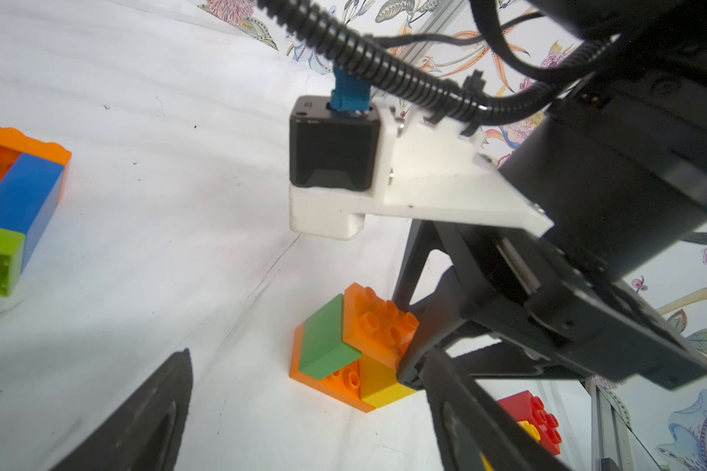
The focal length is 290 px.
Before approaching the yellow brick located at 382,389, the arm must first move 4.1 centimetres right and 7.8 centimetres down.
The gap from the gripper tips to the orange brick located at 379,330 is around 6.6 centimetres.
In the gripper's forward direction, the gap from the tips to the yellow brick located at 382,389 measures 4.3 centimetres.
